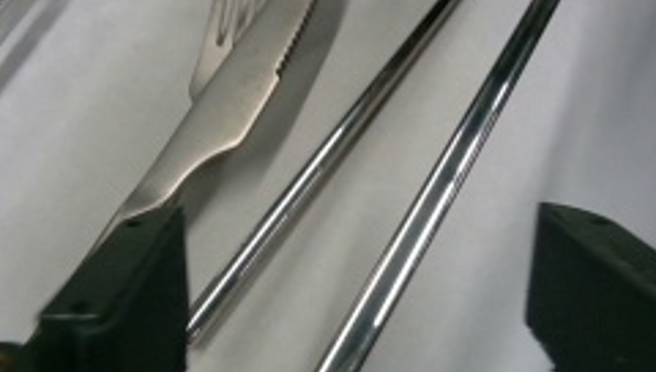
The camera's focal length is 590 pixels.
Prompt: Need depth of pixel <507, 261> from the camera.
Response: Depth: 16.5cm.

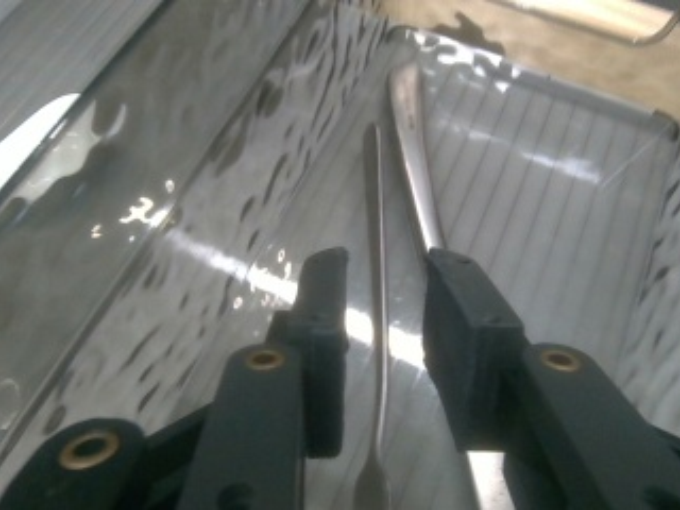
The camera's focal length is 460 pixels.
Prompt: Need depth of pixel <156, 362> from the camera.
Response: Depth: 14.9cm.

